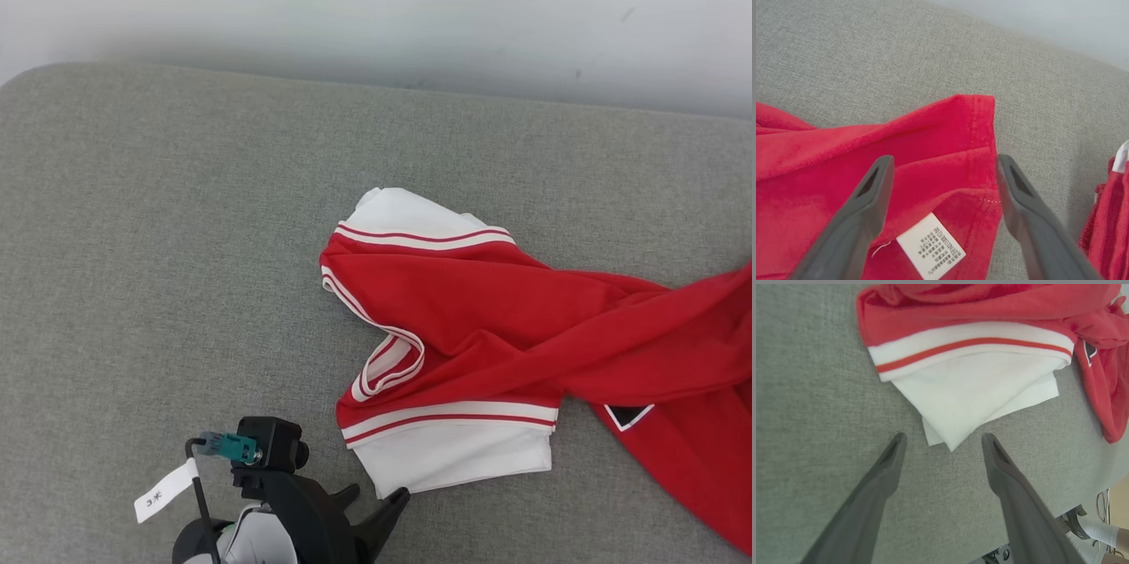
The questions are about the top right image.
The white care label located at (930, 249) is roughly 2.4 cm across.
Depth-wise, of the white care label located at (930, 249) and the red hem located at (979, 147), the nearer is the white care label.
